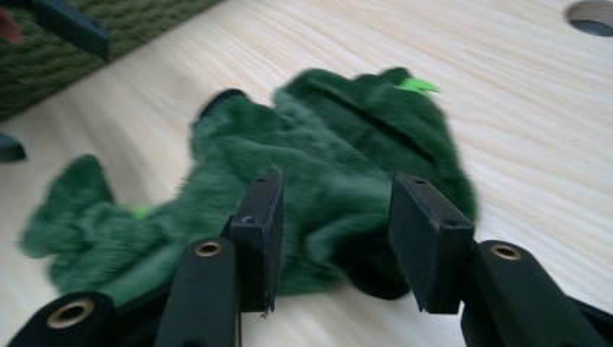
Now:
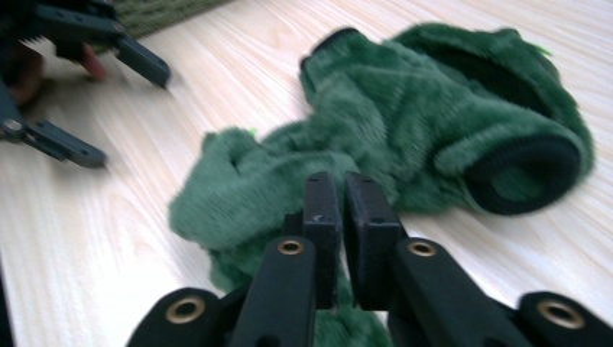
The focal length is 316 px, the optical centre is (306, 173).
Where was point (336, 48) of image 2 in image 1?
[217, 114]
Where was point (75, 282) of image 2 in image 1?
out of view
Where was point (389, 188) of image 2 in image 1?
hidden
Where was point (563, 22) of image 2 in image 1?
[467, 44]
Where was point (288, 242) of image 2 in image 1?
on the gripper
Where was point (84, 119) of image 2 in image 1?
out of view
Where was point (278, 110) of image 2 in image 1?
[175, 176]
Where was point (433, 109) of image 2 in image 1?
[293, 191]
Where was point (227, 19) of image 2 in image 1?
[134, 70]
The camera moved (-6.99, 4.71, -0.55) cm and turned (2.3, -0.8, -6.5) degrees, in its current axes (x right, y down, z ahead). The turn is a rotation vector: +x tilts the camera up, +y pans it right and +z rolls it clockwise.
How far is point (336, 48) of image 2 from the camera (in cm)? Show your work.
Same point in image 1: (217, 114)
Lens distortion: small
With the camera's turn undone = (217, 114) rotated by (-2.3, 0.8, 6.5) degrees = (229, 118)
Disparity in x = 229 - 336 = -107 px
Pixels from centre = 229 - 306 = -77 px
Depth = (focal length * move right - pixels from centre * move ahead) / disparity = (316 * (-6.99) - (-77) * (-0.55)) / (-107) = (-2208.84 - 42.35) / (-107) = -2251.19 / (-107) = 21.0 cm
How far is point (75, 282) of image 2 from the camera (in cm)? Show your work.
Same point in image 1: out of view, so can't triangulate
Estimated depth ~ 17.3 cm
